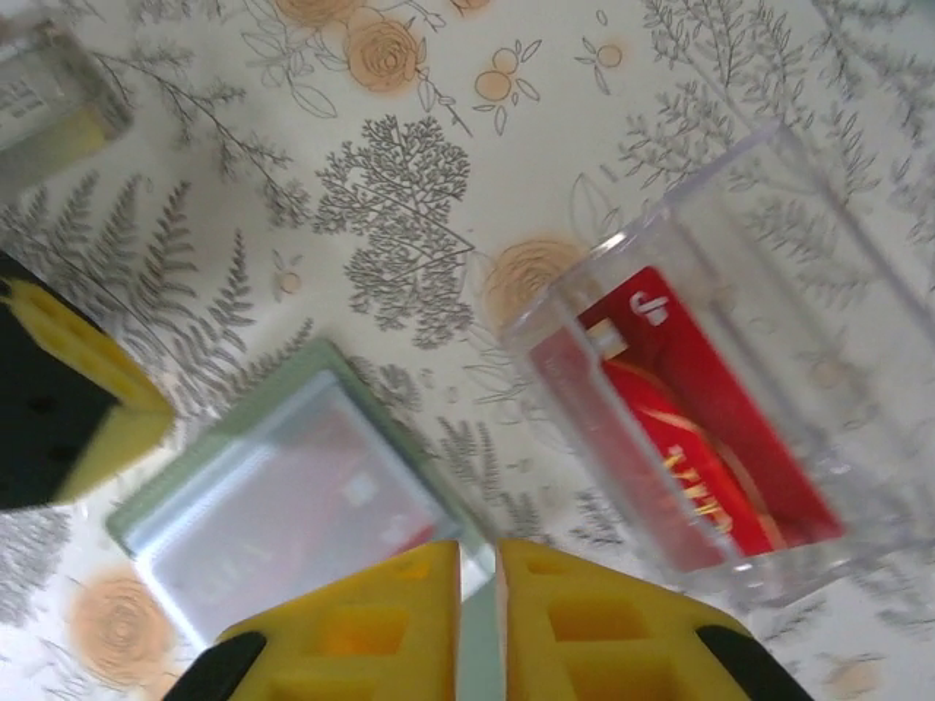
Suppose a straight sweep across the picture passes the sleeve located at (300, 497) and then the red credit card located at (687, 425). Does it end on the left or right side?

right

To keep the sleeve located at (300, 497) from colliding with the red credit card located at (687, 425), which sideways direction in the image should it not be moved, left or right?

right

